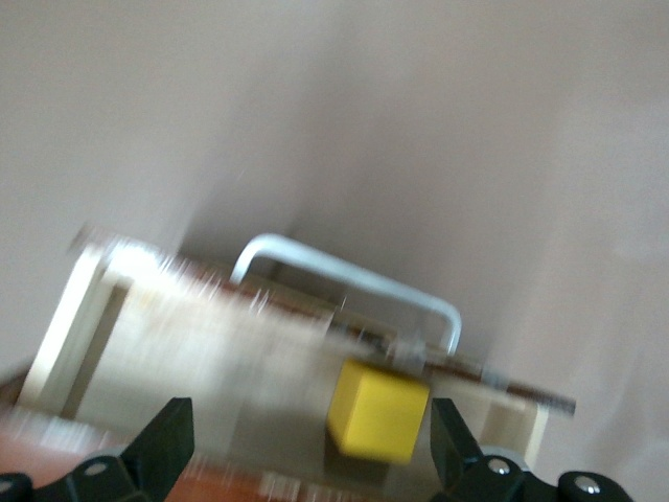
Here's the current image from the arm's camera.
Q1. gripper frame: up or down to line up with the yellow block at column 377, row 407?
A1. Down.

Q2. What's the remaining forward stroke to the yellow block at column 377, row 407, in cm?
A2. Roughly 9.4 cm.

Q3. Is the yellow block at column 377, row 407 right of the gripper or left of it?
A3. Right.

